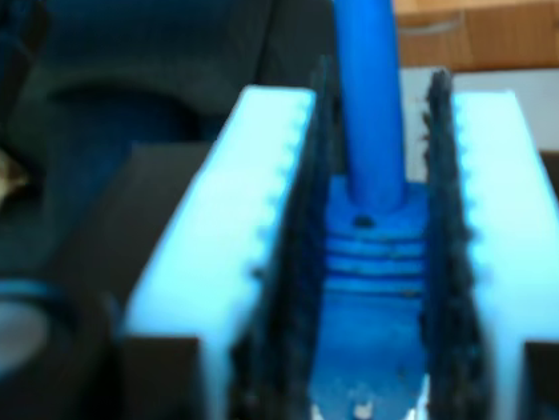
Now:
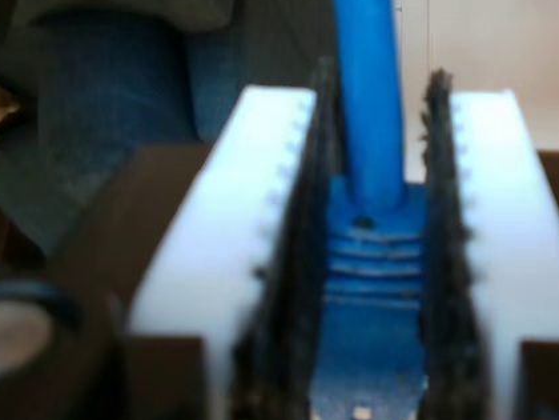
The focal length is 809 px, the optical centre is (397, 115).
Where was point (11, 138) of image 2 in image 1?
[16, 211]
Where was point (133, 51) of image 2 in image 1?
[147, 131]
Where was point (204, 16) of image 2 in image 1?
[220, 100]
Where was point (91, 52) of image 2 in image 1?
[104, 131]
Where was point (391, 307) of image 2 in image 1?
moved
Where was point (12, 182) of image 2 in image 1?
[14, 256]
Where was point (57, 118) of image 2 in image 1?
[64, 195]
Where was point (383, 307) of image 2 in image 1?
moved
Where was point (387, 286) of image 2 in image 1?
moved
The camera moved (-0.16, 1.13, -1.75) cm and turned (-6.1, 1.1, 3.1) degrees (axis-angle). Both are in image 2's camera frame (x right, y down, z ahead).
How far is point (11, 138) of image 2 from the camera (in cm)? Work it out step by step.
Same point in image 1: (16, 211)
Lens distortion: small
Without the rotation = (16, 211) rotated by (6.1, -1.1, -3.1) degrees = (4, 146)
Parallax in y = 146 - 138 = 8 px, too small to triangulate
Depth by eye ≈ 119.1 cm
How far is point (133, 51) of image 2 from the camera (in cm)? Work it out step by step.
Same point in image 1: (147, 131)
Lens distortion: small
Without the rotation = (147, 131) rotated by (6.1, -1.1, -3.1) degrees = (128, 59)
Parallax in y = 59 - 51 = 8 px, too small to triangulate
Depth by eye ≈ 101.3 cm
